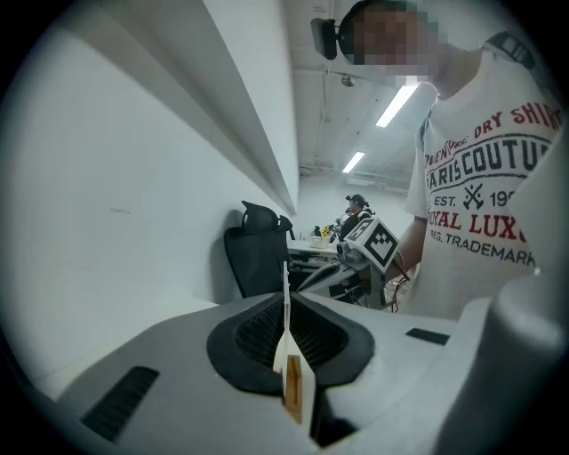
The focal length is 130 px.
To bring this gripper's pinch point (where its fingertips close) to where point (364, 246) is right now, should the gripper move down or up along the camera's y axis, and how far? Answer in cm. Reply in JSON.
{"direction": "up", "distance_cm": 2.3}

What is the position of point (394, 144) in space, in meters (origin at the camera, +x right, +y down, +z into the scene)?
(2.611, -1.981, 2.411)

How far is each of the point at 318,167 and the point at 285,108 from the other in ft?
10.877

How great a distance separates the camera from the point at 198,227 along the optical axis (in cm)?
43.3

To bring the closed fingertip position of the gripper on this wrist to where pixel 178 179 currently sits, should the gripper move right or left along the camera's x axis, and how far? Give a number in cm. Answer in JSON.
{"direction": "left", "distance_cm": 32.3}

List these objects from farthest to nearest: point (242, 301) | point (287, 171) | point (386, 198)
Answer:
point (386, 198), point (287, 171), point (242, 301)

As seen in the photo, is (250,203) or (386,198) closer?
(250,203)

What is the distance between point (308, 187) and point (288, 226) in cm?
329.1

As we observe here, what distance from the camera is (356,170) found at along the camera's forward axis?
13.066 ft

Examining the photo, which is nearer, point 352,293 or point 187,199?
point 352,293

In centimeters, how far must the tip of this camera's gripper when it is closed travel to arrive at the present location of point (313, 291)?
10.2

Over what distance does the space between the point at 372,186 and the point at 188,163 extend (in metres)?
5.045

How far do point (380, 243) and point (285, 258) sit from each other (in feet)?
4.217

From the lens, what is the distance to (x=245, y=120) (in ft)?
1.561

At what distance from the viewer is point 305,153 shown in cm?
345.3

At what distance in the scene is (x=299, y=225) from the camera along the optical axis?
4359 mm

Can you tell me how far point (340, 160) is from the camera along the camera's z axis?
11.848 ft

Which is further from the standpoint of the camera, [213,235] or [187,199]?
[213,235]

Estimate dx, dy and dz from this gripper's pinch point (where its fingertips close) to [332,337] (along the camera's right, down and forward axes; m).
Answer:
(0.017, 0.005, -0.053)

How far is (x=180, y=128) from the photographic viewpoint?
0.913 feet

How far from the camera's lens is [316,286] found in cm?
20.1

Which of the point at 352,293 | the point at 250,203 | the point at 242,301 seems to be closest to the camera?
the point at 242,301

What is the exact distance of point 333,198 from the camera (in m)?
4.212

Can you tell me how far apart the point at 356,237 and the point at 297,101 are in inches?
104.49

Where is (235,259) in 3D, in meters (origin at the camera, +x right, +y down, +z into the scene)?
(-0.216, 0.144, 0.545)

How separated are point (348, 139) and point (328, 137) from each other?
491mm

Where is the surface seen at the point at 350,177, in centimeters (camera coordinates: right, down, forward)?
(216.1, -164.2, 408.2)
